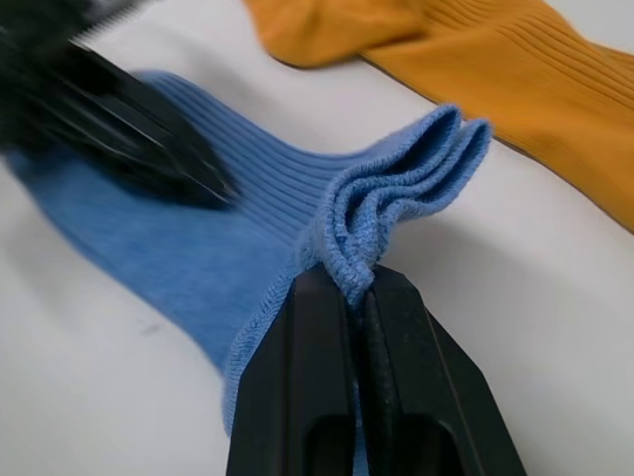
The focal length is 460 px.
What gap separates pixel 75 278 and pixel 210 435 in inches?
3.00

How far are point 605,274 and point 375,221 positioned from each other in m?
0.098

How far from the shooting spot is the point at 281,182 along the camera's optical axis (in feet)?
0.532

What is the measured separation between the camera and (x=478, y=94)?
18.1 centimetres

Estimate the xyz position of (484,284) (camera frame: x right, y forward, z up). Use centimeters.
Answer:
(5.4, 14.9, -1.5)

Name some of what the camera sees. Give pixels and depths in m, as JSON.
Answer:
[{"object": "mustard-yellow socks", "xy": [540, 79], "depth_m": 0.179}]

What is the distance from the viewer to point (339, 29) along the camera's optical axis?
20.7 cm

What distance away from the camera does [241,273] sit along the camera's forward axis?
0.491 feet

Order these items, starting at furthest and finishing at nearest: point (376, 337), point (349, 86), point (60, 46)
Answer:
point (349, 86)
point (60, 46)
point (376, 337)

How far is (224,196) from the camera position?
16.2 centimetres

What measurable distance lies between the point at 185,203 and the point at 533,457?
135mm

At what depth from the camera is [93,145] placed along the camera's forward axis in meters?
0.162

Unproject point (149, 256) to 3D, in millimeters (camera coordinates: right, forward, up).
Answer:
(-59, 160, -6)

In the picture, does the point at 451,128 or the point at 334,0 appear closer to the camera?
the point at 451,128

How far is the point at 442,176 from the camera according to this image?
9.9cm

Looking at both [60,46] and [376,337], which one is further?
[60,46]

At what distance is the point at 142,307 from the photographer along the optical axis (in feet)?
0.503

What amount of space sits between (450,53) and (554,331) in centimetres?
11.9
